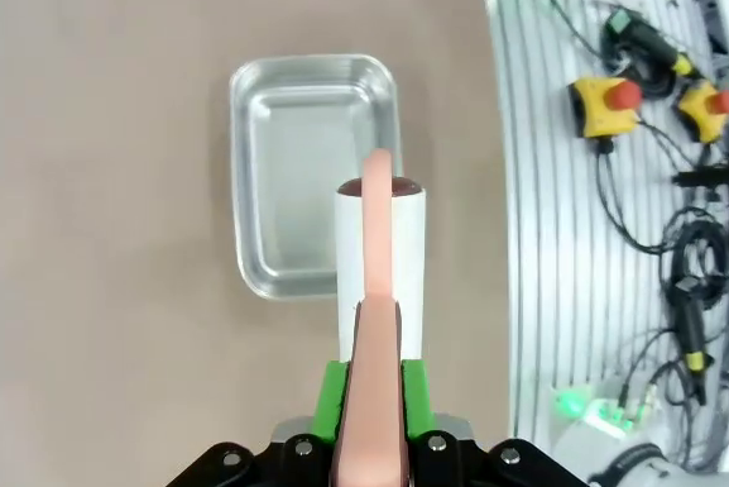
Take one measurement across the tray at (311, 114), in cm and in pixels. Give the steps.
Actual size: about 18.6 cm
Edges: (312, 56), (321, 297)
Apparent size = sqrt((321 - 312)^2 + (297 - 56)^2) = 241 px
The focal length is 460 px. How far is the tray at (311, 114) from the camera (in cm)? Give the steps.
Depth = focal length * actual size / apparent size = 460 * 18.6 / 241 = 35.5 cm
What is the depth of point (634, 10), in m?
0.58
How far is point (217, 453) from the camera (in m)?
0.10
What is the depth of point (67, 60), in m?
0.34
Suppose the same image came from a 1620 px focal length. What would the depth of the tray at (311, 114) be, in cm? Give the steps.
Depth = focal length * actual size / apparent size = 1620 * 18.6 / 241 = 125.0 cm
